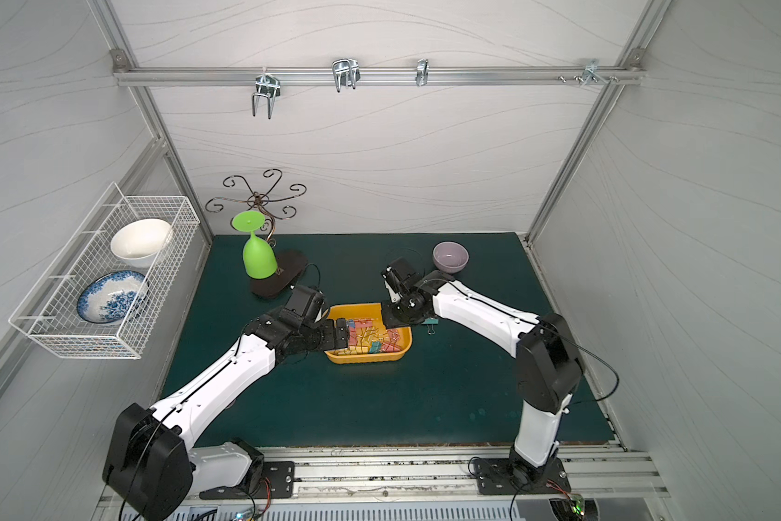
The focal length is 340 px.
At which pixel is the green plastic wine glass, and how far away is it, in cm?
(260, 261), 87.0 cm
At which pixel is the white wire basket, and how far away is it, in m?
(112, 284), 0.655 m
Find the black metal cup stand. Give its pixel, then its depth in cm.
(290, 263), 113.9 cm
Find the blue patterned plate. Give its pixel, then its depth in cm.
(108, 296), 65.9 cm
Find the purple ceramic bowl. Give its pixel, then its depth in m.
(450, 257), 1.149 m
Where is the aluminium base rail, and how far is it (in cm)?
(388, 477), 76.0 cm
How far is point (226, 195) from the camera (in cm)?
89.0
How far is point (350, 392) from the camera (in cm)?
90.8
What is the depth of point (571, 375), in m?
0.514
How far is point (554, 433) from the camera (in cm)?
58.5
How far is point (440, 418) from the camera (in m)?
0.835
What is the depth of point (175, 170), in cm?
100.9
